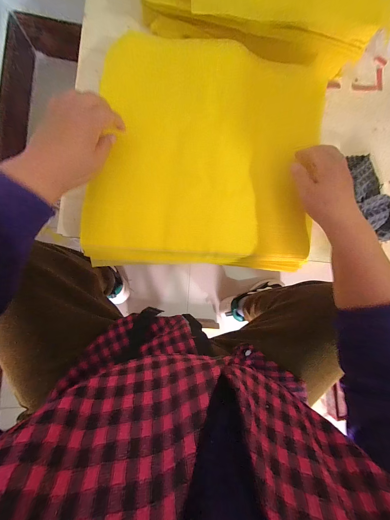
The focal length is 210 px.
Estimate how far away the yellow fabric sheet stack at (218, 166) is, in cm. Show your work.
Endpoints: (99, 89), (326, 89)
True size ≈ 36.4 cm
Size in pixels = 326 - 99 = 227 px
Distance from the camera = focal length · true size / size in pixels = 210 · 36.4 / 227 = 33.7 cm
